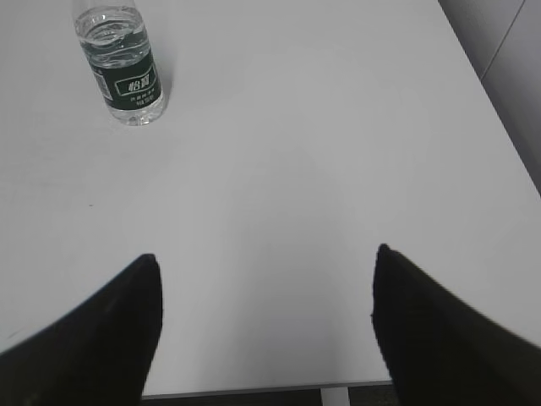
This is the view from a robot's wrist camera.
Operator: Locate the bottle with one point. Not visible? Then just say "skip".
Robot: column 126, row 71
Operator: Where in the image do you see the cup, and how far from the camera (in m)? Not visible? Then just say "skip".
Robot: skip
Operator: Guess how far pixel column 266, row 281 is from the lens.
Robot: Approximately 0.351 metres.
